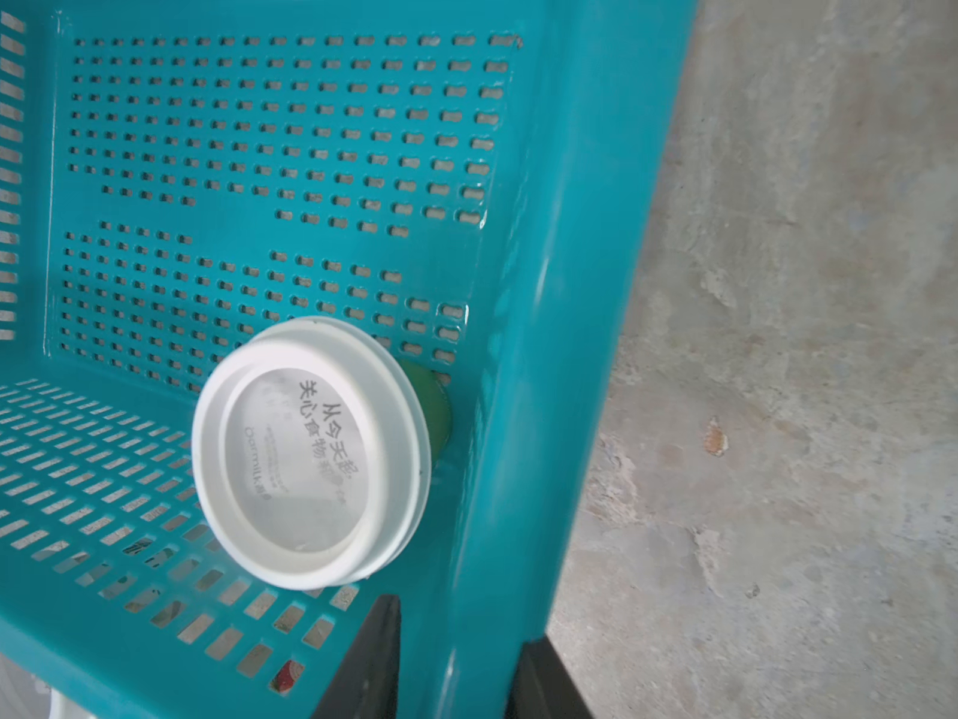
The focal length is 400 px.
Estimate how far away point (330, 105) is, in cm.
18.9
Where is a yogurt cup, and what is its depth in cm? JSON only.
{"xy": [316, 423], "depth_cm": 11.8}
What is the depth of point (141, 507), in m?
0.161
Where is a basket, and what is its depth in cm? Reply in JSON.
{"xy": [172, 175], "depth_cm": 22.7}
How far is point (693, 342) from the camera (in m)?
0.151
